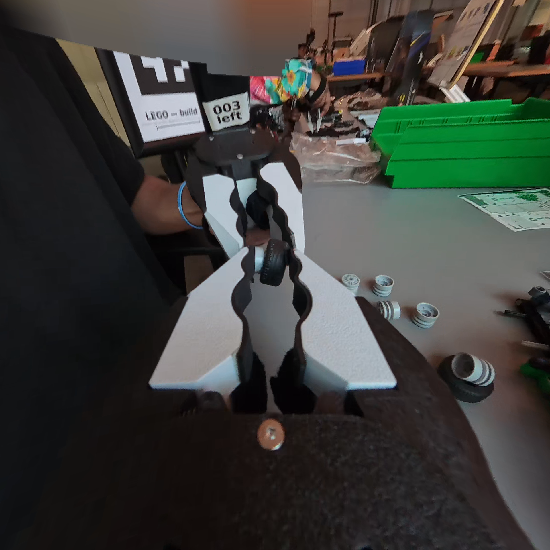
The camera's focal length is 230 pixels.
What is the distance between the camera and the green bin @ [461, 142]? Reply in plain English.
35.9 cm, roughly.
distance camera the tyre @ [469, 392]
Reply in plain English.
Close to 15.3 cm.
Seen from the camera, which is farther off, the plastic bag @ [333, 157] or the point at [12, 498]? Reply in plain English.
Looks like the plastic bag @ [333, 157].
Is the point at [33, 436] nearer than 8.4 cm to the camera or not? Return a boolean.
False
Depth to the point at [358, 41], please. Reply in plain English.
The camera is 237.3 cm from the point at [358, 41].
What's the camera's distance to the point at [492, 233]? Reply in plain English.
30.6 cm from the camera.
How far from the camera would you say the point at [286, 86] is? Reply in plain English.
I'd say 58.2 cm.
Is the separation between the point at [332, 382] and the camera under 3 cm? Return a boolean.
False
